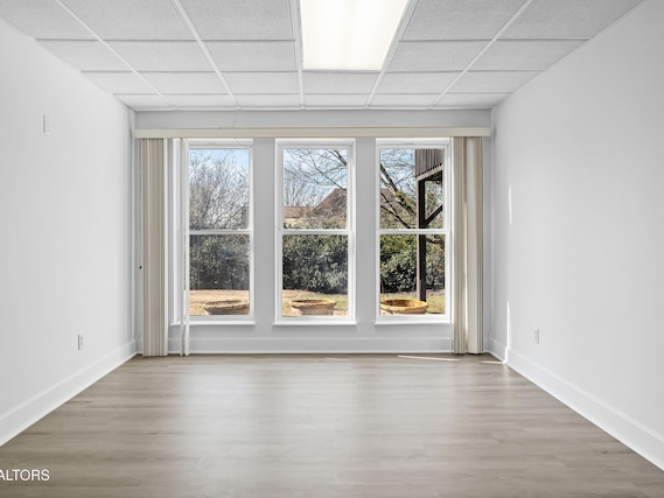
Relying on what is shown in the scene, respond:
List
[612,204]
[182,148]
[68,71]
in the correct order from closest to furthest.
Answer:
[612,204], [68,71], [182,148]

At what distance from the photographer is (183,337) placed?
5.43 meters

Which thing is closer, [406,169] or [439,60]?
[439,60]

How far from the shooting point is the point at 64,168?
3.90 meters

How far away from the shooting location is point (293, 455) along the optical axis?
2905 millimetres

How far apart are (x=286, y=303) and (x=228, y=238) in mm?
924

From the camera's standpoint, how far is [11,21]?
3.14 meters

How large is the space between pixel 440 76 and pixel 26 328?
3.54 m

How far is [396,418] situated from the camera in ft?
11.6

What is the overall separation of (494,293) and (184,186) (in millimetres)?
3344

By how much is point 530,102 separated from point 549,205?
976 millimetres

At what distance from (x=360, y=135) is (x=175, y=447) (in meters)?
3.50

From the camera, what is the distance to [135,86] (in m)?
4.56

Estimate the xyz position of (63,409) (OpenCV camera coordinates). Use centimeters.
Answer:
(-186, 112, 368)

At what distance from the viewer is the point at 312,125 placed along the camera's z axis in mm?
5465

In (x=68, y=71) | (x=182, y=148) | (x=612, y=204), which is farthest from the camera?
(x=182, y=148)

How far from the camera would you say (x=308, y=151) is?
18.7ft

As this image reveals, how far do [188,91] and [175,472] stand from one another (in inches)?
129

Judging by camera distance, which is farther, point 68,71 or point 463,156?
point 463,156

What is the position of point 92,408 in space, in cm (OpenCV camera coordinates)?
(-167, 111, 371)

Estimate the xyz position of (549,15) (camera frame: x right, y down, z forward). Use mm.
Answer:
(1273, -1370, 3196)

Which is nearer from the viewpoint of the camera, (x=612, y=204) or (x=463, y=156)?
(x=612, y=204)

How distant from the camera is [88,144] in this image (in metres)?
4.32
